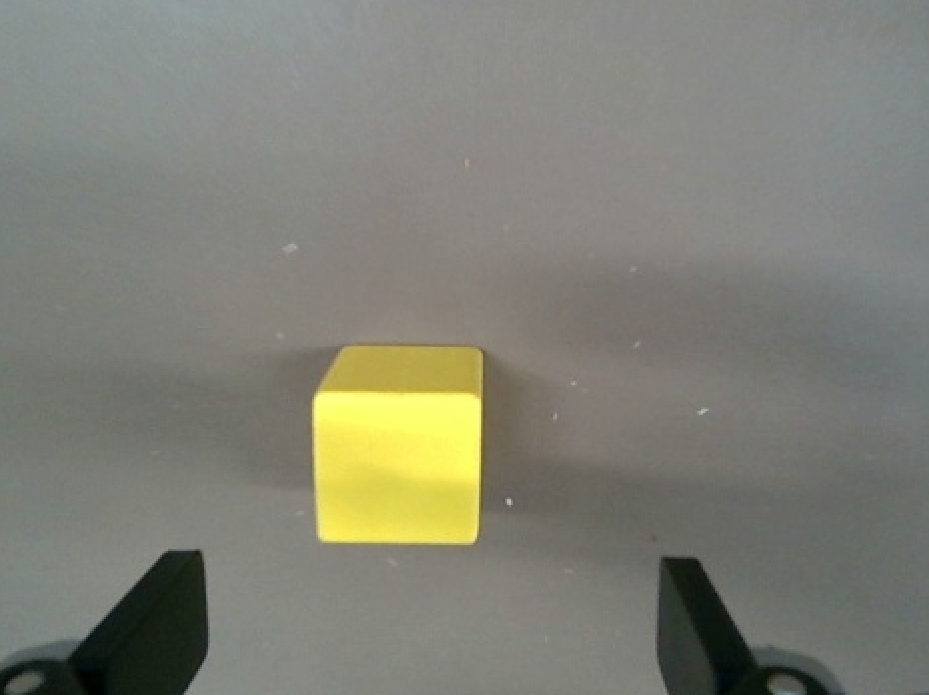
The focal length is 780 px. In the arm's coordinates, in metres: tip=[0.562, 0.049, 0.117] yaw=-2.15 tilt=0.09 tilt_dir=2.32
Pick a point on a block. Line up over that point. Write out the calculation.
Block: at (402, 446)
Where the gripper would land: (457, 443)
Error right in the image: about -0.017 m
Error up in the image: about 0.000 m
Image right, in the arm's axes = (cos(yaw), sin(yaw)) = (cos(-2.15), sin(-2.15)) = (-0.547, -0.837)
Image up, in the arm's axes = (-sin(yaw), cos(yaw)) = (0.837, -0.547)
Move = error right * image right + error up * image up = -0.017 * (-0.547, -0.837) + 0.000 * (0.837, -0.547) = (0.009, 0.014) m
Target = tip + move = (0.562, 0.049) + (0.009, 0.014) = (0.571, 0.063) m
Length of the move = sqrt(0.009^2 + 0.014^2) = 0.017 m
Lined up to begin with (within 0.02 m)? 0.017 < 0.02, so yes
